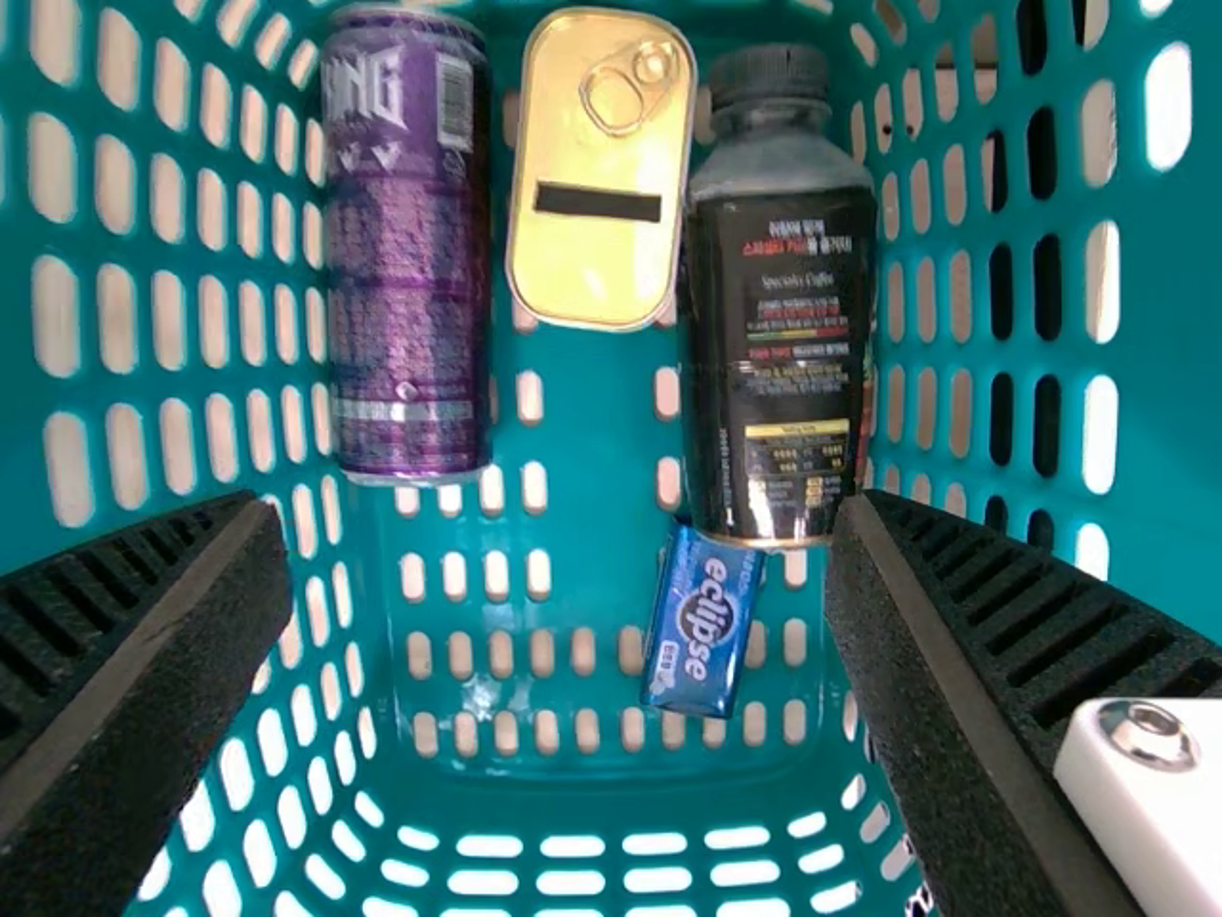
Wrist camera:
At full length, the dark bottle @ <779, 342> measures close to 16.5 cm.
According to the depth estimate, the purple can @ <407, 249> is 24.4 cm from the camera.
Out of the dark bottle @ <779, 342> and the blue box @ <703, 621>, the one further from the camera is the blue box.
